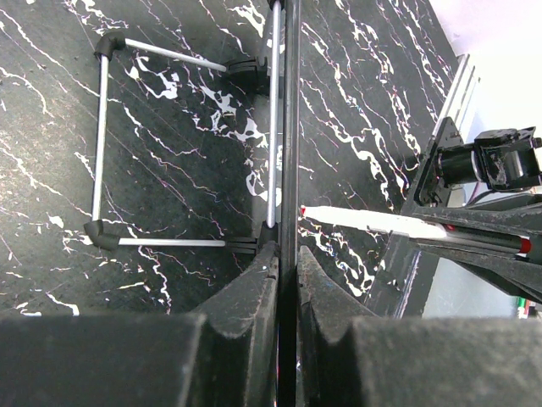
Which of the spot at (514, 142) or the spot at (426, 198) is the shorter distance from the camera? spot at (514, 142)
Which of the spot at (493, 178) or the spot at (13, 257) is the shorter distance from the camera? spot at (13, 257)
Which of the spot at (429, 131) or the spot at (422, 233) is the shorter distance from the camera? spot at (422, 233)
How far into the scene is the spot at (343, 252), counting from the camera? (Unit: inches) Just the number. 16.4
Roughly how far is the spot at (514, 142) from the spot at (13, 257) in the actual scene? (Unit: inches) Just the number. 21.6
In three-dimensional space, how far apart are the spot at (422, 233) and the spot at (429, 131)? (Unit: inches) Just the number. 18.1
